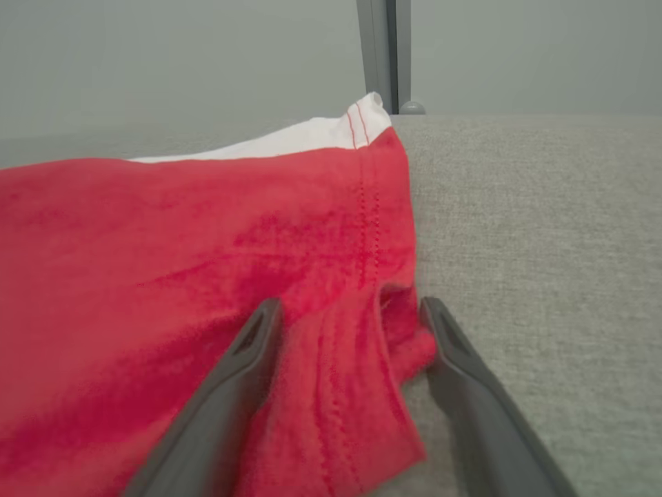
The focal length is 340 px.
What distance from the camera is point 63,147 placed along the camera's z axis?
0.275 m

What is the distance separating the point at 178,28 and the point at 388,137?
56.1cm

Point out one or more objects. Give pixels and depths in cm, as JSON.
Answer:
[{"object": "garment", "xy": [110, 290], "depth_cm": 10.9}]

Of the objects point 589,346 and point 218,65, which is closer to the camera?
point 589,346

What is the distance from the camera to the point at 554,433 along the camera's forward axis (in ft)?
0.230

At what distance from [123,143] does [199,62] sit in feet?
1.287

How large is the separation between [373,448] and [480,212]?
96mm

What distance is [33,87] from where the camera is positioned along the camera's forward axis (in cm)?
70.4

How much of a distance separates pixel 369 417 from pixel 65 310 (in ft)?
0.327

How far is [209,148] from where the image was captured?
0.726ft

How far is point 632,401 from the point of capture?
0.235ft

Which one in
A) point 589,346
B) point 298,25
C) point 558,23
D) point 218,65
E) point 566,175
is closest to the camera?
point 589,346

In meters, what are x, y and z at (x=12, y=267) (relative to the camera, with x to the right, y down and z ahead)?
(-0.113, 0.007, 0.121)

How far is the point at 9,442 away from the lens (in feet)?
0.260

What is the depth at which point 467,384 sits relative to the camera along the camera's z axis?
70 mm

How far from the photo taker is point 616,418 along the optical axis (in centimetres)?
7.0

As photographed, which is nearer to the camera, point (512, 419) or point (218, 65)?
point (512, 419)

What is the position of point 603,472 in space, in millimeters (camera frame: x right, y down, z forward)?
(57, 47, 63)
